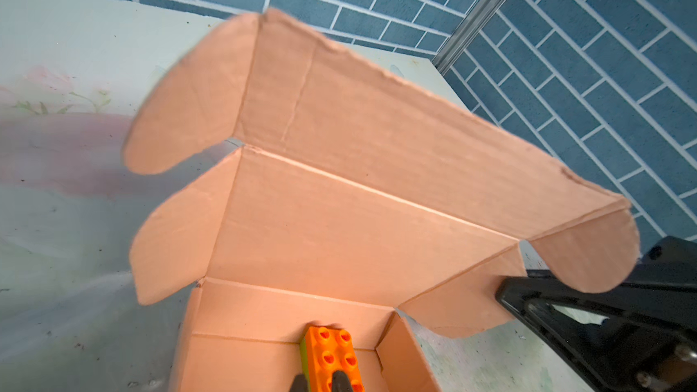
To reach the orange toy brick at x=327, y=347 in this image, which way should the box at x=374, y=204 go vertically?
down
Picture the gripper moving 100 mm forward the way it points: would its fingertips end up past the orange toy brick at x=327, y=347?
yes
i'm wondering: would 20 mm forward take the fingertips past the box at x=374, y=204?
no
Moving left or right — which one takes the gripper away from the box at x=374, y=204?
left
